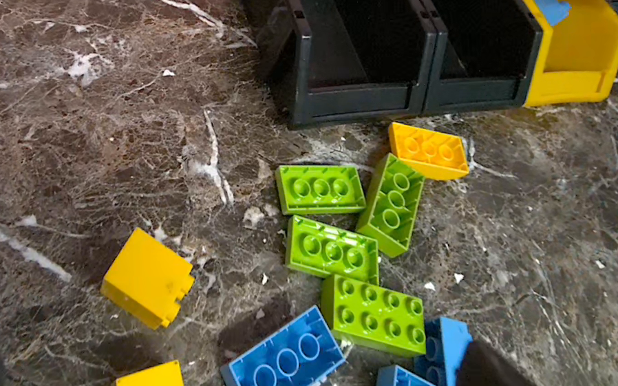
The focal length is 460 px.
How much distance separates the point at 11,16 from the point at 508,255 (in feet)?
1.395

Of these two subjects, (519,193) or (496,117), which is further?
(496,117)

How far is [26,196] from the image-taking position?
265 mm

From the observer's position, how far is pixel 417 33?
36.9 cm

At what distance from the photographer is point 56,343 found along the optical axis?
250 mm

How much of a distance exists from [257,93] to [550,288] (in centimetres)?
27.2

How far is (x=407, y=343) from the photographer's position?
329mm

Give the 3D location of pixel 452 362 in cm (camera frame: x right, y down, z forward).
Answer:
(8.2, 9.1, 32.1)

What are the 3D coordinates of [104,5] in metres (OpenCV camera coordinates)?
(-0.165, -0.141, 0.336)

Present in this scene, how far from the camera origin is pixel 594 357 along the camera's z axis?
1.358 ft

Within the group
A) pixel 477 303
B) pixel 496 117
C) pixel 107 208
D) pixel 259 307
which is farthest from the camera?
pixel 496 117

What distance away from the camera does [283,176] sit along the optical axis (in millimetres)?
337

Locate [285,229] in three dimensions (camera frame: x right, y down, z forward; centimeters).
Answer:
(-1.9, 2.2, 33.9)

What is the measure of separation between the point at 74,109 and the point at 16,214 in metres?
0.077

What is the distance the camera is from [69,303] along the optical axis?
0.259 meters

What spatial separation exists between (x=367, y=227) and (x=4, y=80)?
0.269m

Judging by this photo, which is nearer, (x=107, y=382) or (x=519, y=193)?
(x=107, y=382)

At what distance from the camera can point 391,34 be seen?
0.392 m

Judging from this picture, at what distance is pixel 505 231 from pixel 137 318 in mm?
303

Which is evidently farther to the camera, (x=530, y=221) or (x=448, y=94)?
(x=530, y=221)

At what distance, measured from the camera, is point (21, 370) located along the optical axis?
238 millimetres

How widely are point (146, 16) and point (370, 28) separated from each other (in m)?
0.197

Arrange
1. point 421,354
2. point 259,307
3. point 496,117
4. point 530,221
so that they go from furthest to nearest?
point 496,117 → point 530,221 → point 421,354 → point 259,307
